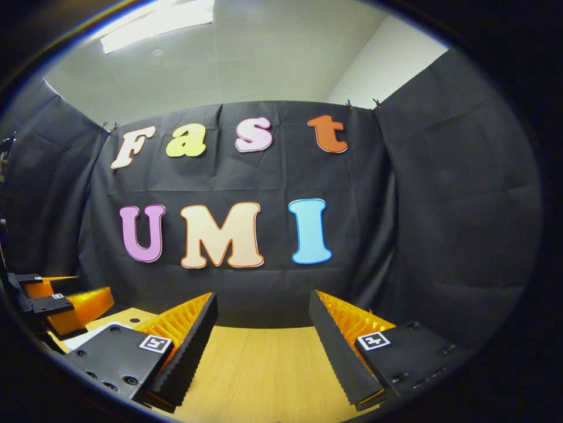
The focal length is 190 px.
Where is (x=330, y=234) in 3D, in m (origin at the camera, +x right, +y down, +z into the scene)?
(0.226, 0.116, 0.835)

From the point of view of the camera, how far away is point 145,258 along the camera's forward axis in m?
0.74

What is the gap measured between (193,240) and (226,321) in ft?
1.59

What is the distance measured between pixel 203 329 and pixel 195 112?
136.7cm

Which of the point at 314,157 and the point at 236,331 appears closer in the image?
the point at 236,331

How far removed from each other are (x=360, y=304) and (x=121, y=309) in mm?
1382

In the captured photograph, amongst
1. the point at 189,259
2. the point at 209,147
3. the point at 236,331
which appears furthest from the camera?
the point at 209,147

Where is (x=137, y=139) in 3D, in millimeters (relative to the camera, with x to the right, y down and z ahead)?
(-991, -592, 935)

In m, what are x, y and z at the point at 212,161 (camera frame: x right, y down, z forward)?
(-0.365, -0.307, 0.920)

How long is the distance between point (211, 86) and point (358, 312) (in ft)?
9.90

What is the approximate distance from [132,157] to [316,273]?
135.2 cm

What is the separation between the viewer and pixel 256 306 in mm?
755

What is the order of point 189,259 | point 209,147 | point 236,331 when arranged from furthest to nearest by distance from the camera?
point 209,147 → point 189,259 → point 236,331

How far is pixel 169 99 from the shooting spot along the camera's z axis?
199.5 cm

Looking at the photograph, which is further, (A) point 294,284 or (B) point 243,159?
(B) point 243,159

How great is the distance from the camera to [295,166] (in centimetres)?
92.3

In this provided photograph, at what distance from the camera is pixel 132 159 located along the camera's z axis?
0.90 metres

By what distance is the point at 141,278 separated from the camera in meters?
0.73

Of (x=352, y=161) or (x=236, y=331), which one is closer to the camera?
(x=236, y=331)

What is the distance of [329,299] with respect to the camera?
122 mm

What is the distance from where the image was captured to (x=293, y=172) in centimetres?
91.5

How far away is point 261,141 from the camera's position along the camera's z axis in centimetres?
95.9

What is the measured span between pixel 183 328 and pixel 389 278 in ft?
3.26
